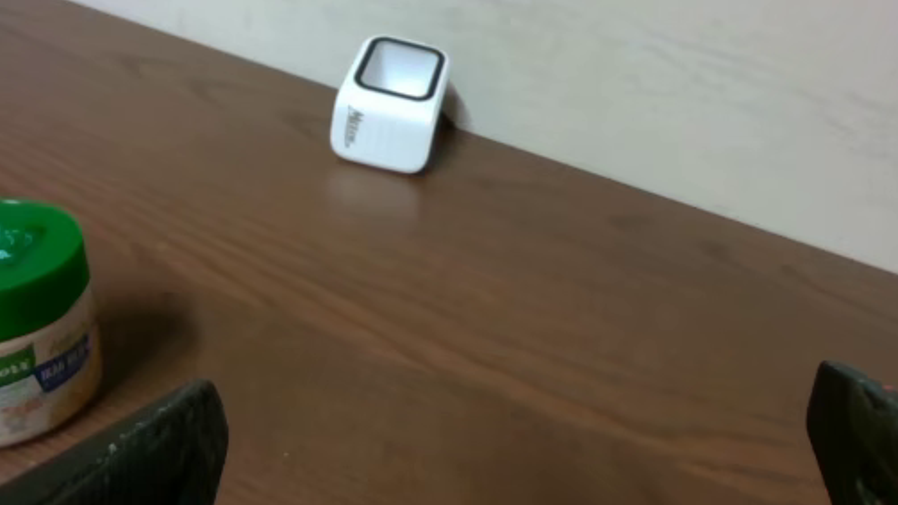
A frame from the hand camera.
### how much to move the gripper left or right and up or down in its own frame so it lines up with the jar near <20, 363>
18.3 cm to the left / 7.1 cm down

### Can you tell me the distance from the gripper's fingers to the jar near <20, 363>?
around 22.0 cm

